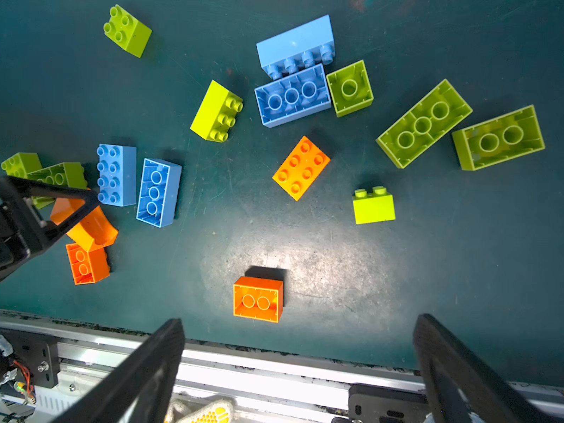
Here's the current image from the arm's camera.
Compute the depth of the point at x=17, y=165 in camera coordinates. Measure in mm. That's 306 mm.
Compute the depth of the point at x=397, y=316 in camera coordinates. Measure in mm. That's 235 mm.
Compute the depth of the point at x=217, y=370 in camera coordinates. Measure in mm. That's 295 mm.
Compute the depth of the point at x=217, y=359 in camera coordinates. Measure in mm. That's 293 mm.
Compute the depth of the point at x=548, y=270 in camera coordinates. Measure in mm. That's 197 mm.
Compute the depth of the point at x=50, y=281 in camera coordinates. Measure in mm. That's 348 mm.
